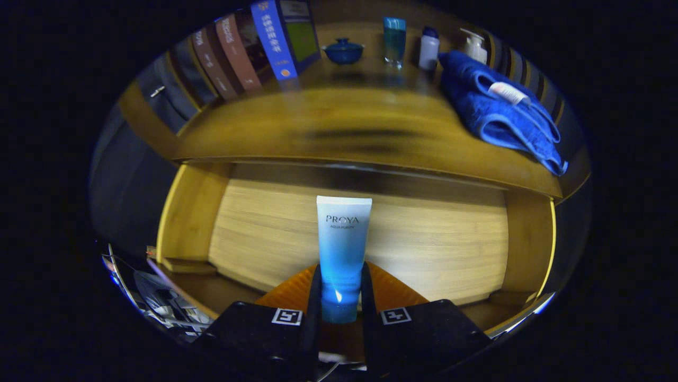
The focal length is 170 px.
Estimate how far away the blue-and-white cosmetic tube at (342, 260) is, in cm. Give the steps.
Physical size ≈ 3.4 cm
Endpoints: (319, 259), (364, 261)
Apparent size = √((364 - 319)² + (261 - 259)²) = 45 px
Distance = focal length × physical size / apparent size = 170 × 3.4 / 45 = 12.8 cm
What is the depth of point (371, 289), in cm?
9.5
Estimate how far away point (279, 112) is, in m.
0.157
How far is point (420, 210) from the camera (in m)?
0.200
